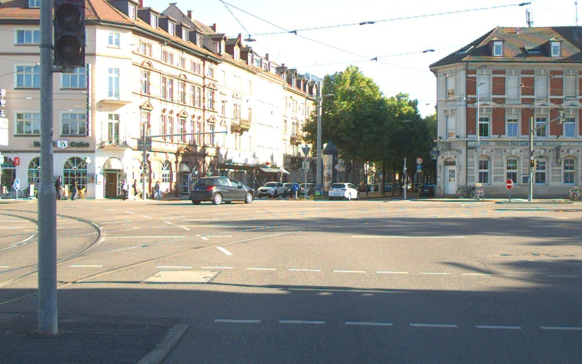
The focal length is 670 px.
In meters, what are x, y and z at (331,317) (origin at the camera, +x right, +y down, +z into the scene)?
(0.44, 1.41, 7.33)

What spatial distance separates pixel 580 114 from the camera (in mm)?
56875

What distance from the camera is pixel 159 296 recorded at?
8.23m

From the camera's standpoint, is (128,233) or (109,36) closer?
(128,233)

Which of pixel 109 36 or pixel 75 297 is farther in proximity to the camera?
pixel 109 36

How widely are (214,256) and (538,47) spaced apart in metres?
52.9

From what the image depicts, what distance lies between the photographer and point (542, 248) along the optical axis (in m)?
14.3

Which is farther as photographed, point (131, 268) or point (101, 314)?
point (131, 268)

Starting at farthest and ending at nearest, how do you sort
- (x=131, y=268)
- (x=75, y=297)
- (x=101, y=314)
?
(x=131, y=268) → (x=75, y=297) → (x=101, y=314)

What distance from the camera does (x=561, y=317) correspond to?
738 cm

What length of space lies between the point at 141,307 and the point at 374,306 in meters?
2.67

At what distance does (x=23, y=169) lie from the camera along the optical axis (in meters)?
58.3

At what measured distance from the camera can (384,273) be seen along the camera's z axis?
416 inches

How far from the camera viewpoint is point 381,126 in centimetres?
6891

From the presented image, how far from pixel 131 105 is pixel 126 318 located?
54528 mm

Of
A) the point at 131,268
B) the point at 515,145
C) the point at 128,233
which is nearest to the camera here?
the point at 131,268

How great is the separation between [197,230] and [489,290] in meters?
10.5

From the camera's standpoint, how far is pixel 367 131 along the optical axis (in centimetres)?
6827

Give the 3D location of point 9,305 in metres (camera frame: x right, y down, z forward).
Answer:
(-3.13, 1.31, 7.67)

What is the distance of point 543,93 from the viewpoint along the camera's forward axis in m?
57.1

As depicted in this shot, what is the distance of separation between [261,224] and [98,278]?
34.9ft

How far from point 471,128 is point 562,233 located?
40586 millimetres

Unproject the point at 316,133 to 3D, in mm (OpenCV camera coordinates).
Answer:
(2658, -4743, 68957)
